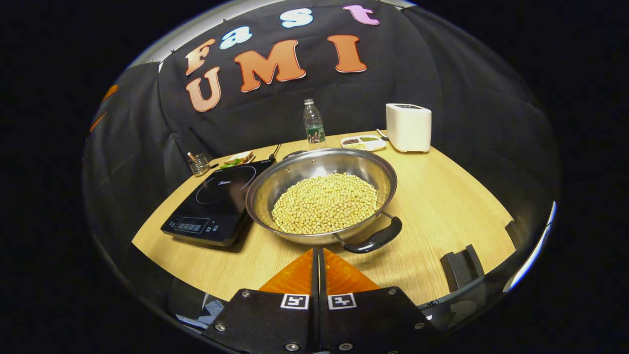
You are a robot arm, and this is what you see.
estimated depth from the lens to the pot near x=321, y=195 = 11.8 inches
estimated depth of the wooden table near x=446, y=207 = 8.4 inches
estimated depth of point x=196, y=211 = 11.2 inches
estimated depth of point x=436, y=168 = 12.9 inches
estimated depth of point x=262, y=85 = 25.4 inches
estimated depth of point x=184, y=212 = 11.3 inches
